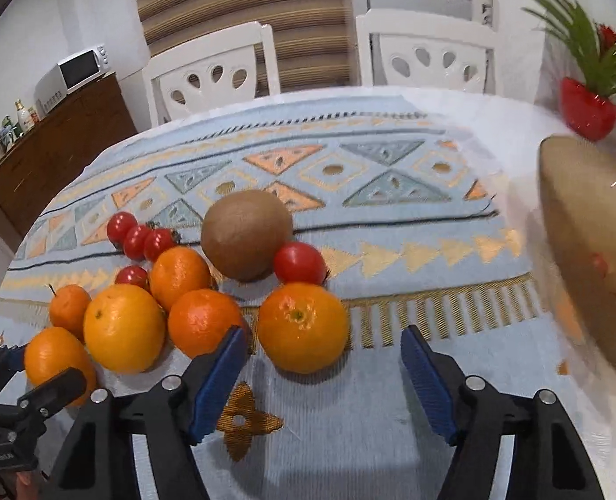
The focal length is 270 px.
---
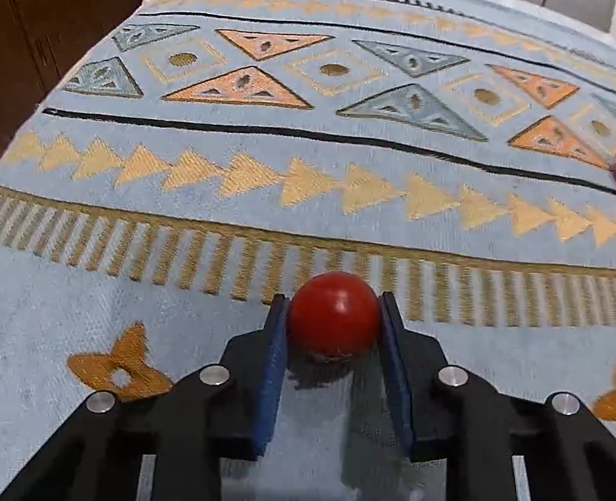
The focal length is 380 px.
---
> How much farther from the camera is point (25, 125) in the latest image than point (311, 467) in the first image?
8 centimeters
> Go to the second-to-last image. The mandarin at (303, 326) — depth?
11 centimeters
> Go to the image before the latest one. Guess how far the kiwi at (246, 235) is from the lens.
14 centimeters
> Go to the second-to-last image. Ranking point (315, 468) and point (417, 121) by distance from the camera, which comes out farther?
Point (417, 121)
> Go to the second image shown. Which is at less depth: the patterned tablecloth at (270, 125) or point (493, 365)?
Point (493, 365)
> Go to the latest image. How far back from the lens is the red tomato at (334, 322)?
10 centimeters
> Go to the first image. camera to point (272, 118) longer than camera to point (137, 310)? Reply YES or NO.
YES
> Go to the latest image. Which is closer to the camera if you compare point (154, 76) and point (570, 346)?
Point (570, 346)
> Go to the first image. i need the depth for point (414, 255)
16 centimeters
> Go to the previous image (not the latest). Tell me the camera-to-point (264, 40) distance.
48 centimeters
